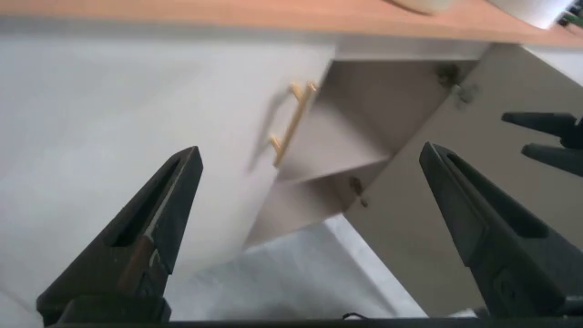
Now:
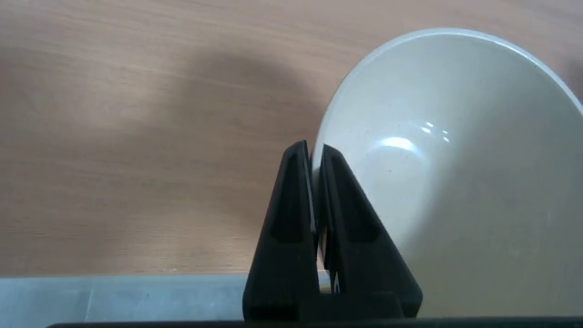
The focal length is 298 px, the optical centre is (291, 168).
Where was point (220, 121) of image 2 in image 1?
out of view
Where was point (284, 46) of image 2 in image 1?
out of view
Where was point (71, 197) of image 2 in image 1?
out of view
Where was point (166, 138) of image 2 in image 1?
out of view
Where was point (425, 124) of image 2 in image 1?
out of view
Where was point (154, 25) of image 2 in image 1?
out of view
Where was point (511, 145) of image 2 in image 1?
out of view
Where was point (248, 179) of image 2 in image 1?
out of view
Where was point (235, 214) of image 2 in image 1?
out of view
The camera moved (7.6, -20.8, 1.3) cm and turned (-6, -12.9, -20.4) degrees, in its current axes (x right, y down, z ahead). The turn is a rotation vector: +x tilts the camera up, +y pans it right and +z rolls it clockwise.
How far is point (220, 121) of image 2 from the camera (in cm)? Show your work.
Same point in image 1: out of view, so can't triangulate
Depth by eye ≈ 22.8 cm
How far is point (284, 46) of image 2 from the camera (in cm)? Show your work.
Same point in image 1: out of view, so can't triangulate
Depth by eye ≈ 27.2 cm
